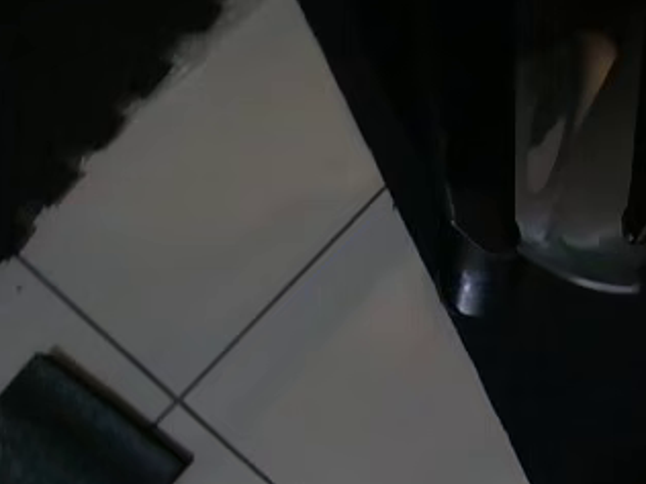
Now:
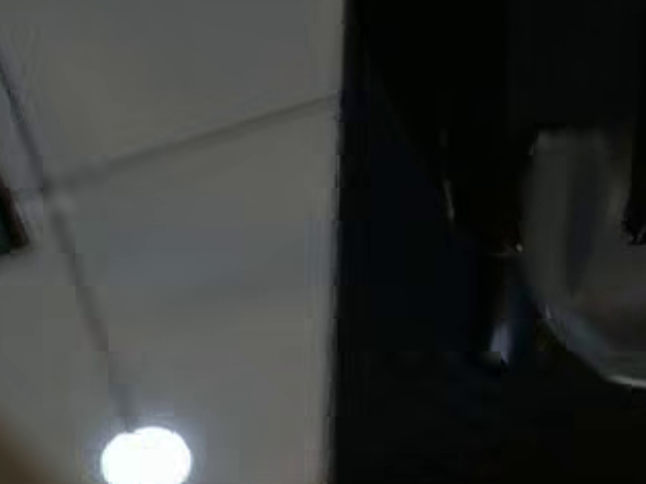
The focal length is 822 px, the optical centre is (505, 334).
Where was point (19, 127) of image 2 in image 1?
[127, 358]
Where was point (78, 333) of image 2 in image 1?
out of view
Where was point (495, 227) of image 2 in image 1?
on the gripper
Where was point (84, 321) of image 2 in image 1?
out of view
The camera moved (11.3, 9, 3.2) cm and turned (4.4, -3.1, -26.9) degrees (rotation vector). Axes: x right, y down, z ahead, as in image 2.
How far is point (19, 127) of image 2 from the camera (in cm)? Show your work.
In image 1: (127, 358)
Lens distortion: too large to triangulate
Depth ≈ 57.7 cm
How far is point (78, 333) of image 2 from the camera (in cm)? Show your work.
In image 1: out of view, so can't triangulate
Depth ≈ 59.1 cm
